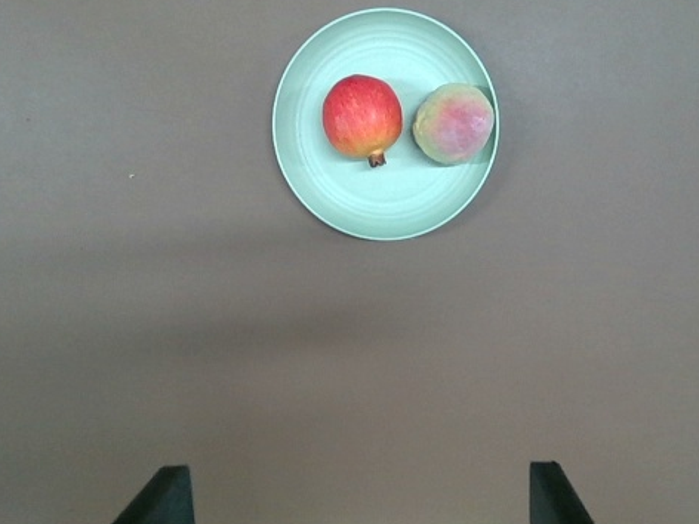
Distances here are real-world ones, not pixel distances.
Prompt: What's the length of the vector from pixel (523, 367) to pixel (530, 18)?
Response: Around 36.9 cm, point to point.

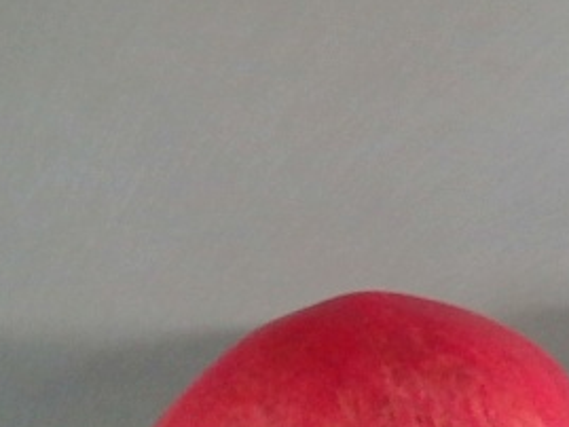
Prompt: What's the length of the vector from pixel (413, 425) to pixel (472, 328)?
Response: Around 2.5 cm, point to point.

